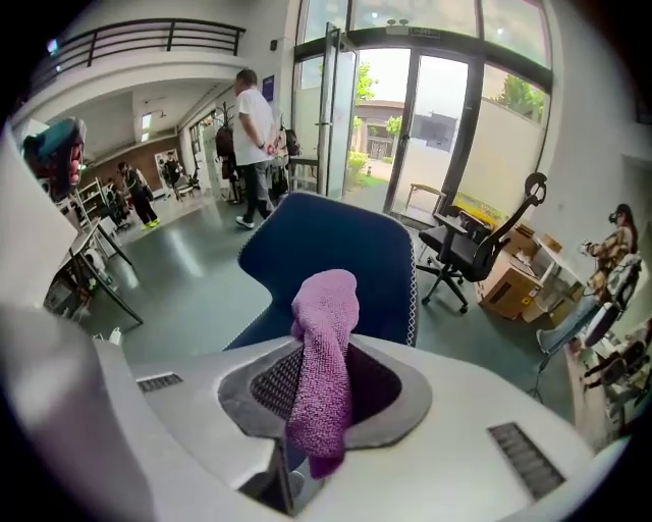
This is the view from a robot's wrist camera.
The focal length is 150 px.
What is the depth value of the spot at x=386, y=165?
196.3 centimetres
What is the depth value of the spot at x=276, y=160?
201.6 centimetres
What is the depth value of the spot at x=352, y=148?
208.7 centimetres
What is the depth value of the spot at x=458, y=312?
106.5 centimetres
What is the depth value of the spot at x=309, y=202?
32.5 centimetres
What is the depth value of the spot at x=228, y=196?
260.5 centimetres
